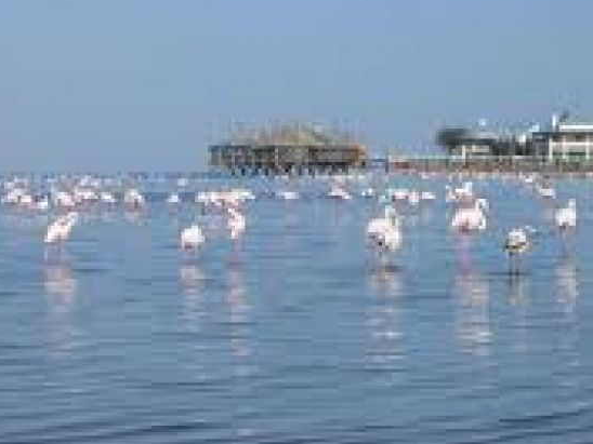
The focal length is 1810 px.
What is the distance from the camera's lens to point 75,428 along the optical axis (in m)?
14.8

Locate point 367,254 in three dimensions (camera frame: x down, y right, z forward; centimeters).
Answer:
(78, 171, 4381)

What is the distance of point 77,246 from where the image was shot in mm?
49912

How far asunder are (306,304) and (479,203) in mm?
45553

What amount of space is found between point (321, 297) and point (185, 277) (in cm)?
642

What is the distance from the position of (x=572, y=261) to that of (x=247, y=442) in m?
27.2

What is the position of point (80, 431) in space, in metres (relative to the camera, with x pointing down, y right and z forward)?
(1.70, -1.74, 14.62)

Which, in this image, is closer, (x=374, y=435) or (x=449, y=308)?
(x=374, y=435)

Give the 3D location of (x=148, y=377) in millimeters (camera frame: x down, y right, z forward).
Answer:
(1583, -1500, 18390)

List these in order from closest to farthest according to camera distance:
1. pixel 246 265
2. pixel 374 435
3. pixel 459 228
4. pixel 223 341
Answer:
pixel 374 435 < pixel 223 341 < pixel 246 265 < pixel 459 228

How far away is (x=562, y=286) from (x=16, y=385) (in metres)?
15.9

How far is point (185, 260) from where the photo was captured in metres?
41.6

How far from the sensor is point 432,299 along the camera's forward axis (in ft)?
95.2

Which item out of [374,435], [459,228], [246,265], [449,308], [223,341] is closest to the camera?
[374,435]

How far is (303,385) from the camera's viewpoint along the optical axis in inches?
698

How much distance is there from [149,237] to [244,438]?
42714mm

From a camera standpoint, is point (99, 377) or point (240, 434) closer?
point (240, 434)

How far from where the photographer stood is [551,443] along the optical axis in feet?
45.4

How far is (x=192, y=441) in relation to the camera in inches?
555

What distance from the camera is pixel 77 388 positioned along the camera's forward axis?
57.5 ft

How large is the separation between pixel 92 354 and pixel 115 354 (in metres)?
0.27

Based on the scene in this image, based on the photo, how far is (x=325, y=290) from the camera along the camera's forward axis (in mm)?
31376
